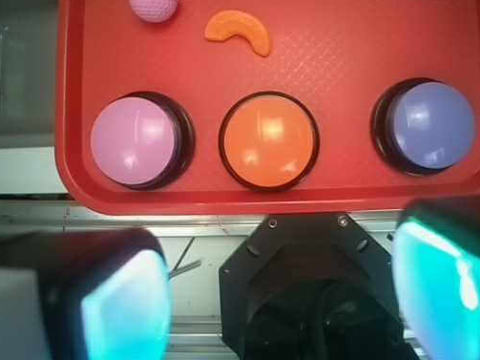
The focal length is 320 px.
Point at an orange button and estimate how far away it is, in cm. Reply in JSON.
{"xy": [270, 139], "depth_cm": 24.5}
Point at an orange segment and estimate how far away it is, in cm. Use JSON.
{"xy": [240, 30], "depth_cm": 27.2}
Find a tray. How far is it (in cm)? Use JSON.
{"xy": [281, 200], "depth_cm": 26.9}
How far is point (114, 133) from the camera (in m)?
0.25
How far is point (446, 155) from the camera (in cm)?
25.2
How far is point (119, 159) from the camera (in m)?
0.25
